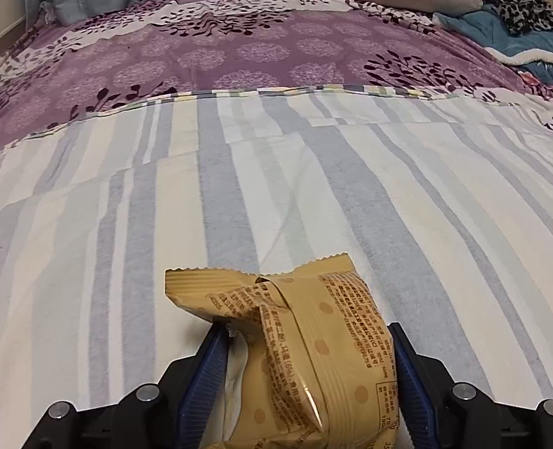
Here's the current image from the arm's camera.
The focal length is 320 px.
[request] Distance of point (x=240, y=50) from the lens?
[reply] It's 535 millimeters away.
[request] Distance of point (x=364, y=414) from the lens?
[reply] It's 72 millimeters away.
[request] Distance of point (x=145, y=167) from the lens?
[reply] It's 230 millimeters away.
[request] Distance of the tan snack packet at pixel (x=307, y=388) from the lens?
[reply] It's 73 millimeters away.
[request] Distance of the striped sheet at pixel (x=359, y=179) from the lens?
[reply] It's 211 millimeters away.
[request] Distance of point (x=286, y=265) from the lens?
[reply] It's 164 millimeters away.
